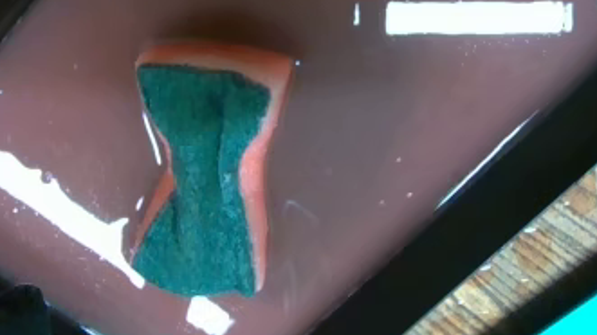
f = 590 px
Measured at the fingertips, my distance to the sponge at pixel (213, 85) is 11.4 centimeters.
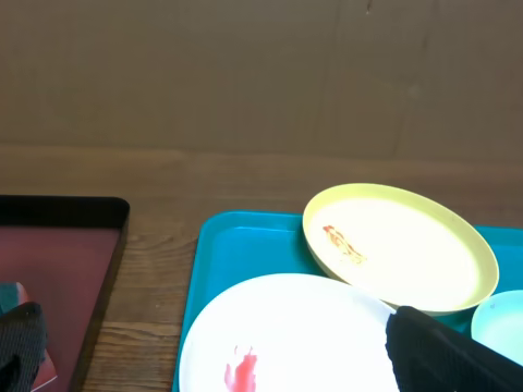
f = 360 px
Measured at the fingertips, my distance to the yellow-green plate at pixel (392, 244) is 35.0 centimeters.
